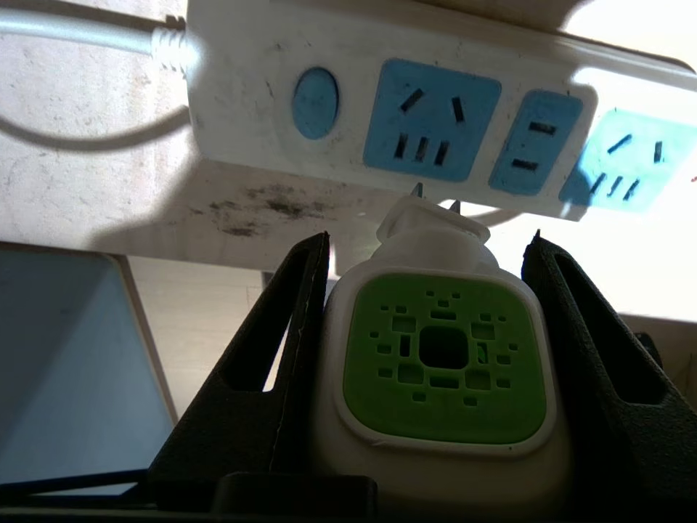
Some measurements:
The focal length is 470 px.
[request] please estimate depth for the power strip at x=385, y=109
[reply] 0.150 metres
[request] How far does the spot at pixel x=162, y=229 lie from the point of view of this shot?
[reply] 0.210 metres
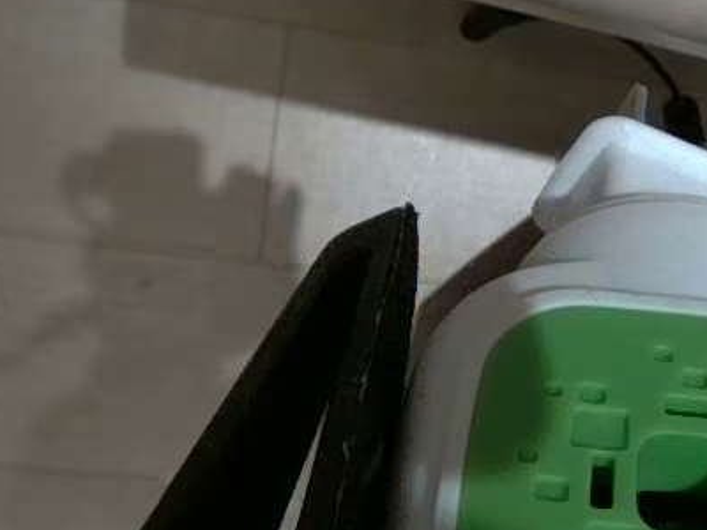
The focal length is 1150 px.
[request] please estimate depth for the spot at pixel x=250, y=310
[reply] 1.022 metres
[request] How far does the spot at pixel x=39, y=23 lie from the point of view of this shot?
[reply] 1.004 metres
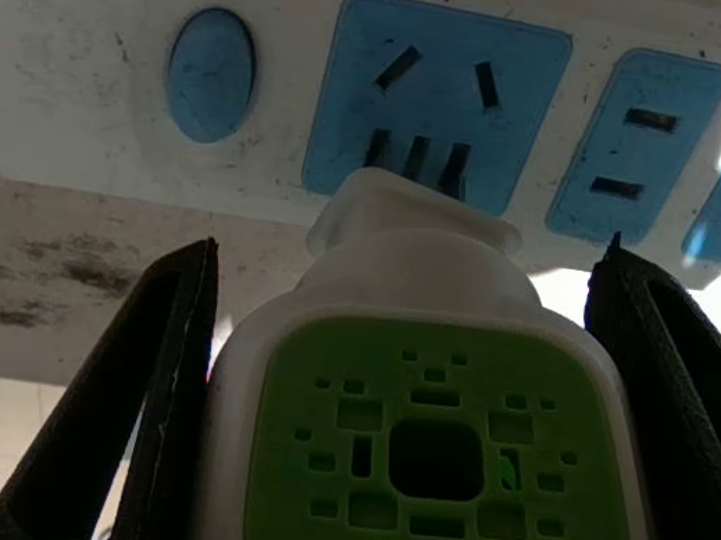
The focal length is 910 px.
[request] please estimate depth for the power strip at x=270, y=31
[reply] 0.139 metres
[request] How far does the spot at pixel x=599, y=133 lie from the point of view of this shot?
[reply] 0.152 metres
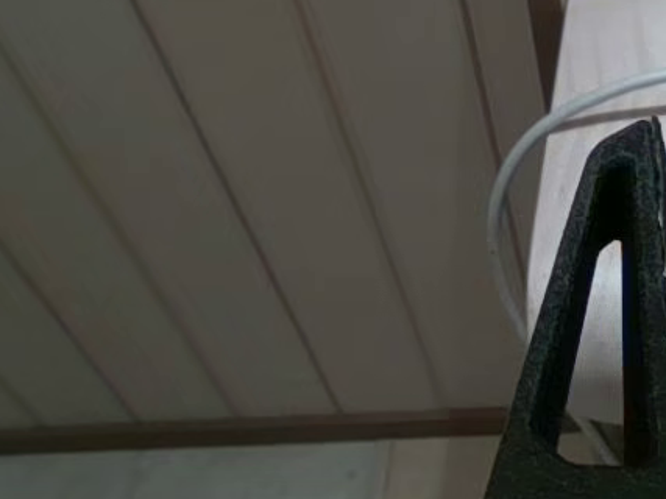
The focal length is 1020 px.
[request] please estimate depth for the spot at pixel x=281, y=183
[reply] 1.008 metres
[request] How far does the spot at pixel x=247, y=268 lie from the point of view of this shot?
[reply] 1.121 metres
